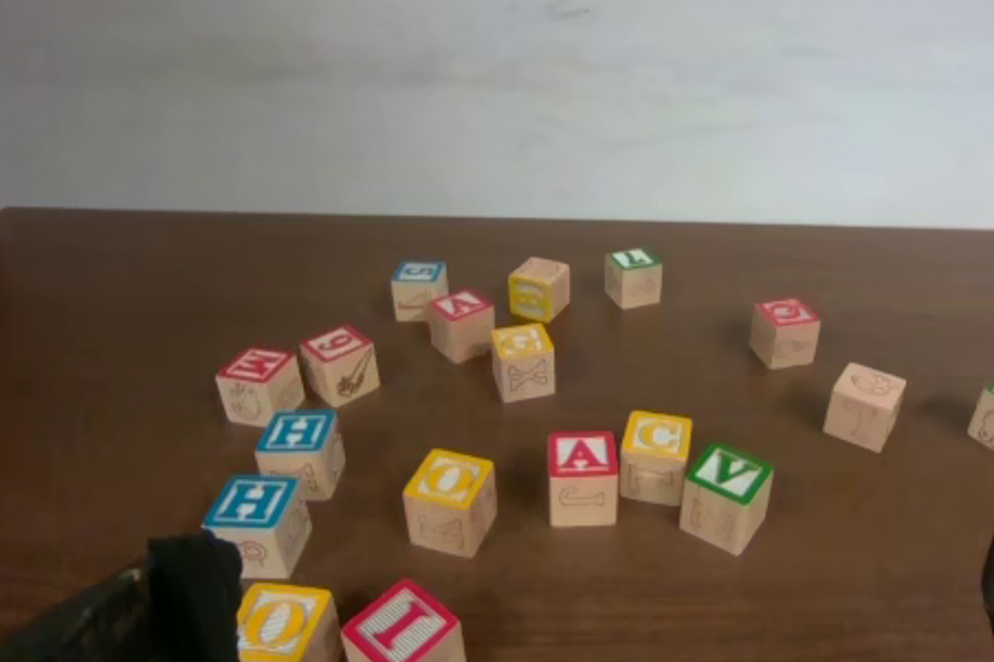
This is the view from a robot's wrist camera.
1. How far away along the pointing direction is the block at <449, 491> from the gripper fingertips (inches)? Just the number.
6.5
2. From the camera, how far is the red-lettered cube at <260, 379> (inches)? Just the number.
14.4
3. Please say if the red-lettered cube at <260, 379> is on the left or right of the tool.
left
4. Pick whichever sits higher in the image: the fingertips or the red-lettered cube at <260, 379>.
the red-lettered cube at <260, 379>
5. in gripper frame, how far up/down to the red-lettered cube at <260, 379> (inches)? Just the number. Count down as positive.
4.7
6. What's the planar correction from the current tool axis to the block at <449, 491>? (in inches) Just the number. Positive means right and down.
[-2.3, 5.0]
